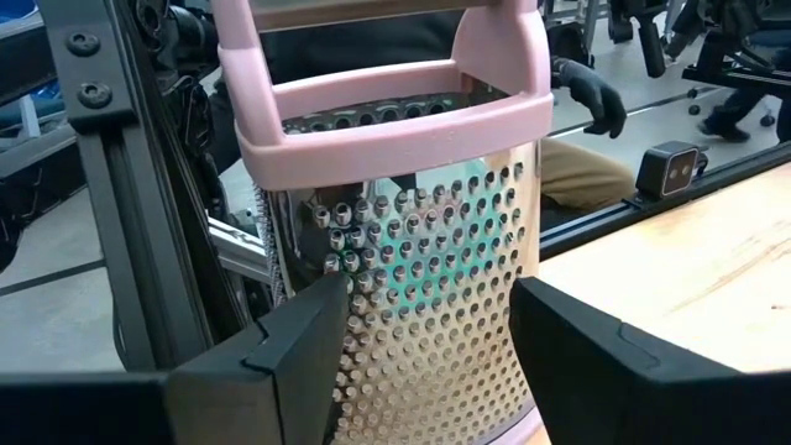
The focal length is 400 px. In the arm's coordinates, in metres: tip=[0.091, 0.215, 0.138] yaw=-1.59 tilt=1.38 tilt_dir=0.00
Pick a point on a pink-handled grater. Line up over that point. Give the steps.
Pink-handled grater: at (440, 122)
Going straight down, the gripper lands: below the image
Offset right in the image: about 0.007 m
Offset up in the image: about 0.038 m
Image right, in the arm's axes = (cos(yaw), sin(yaw)) = (cos(-1.59), sin(-1.59)) = (-0.019, -1.000)
Image up, in the arm's axes = (-sin(yaw), cos(yaw)) = (1.000, -0.019)
Move = offset right * image right + offset up * image up = 0.007 * (-0.019, -1.000) + 0.038 * (1.000, -0.019) = (0.038, -0.008) m
Goal = tip + move = (0.091, 0.215) + (0.038, -0.008) = (0.129, 0.207) m
Distance to move = sqrt(0.038^2 + (-0.008)^2) = 0.039 m
Lined up to begin with (within 0.02 m)? 0.039 >= 0.02, so no
